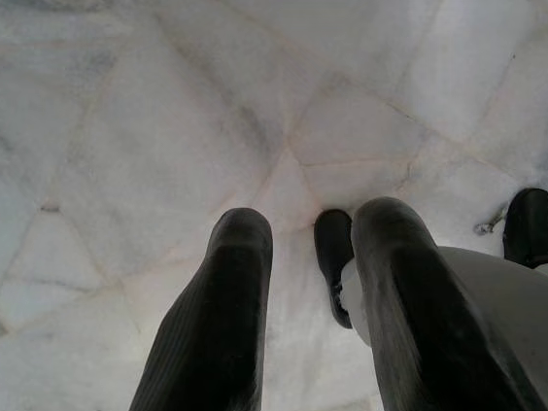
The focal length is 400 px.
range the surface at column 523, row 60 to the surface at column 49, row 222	0.814 metres
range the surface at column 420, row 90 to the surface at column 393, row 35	0.097 metres
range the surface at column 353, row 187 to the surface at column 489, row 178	0.223 metres
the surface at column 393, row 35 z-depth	0.610 metres
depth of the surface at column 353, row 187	0.631 metres
